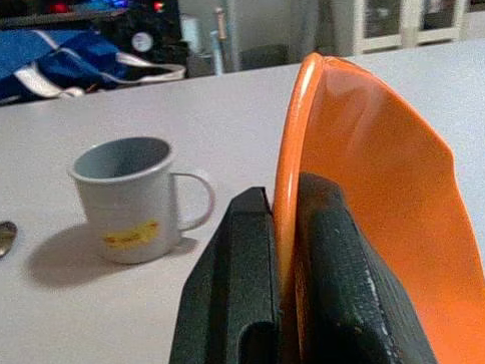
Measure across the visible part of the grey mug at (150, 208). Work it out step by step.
Physical size ≈ 10.0 cm
Opposite edges: (123, 138), (168, 252)
Size in pixels = sqrt((168 - 123)^2 + (252 - 138)^2) = 123 px
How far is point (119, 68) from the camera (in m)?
0.934
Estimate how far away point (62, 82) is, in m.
0.874
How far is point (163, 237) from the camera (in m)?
0.312
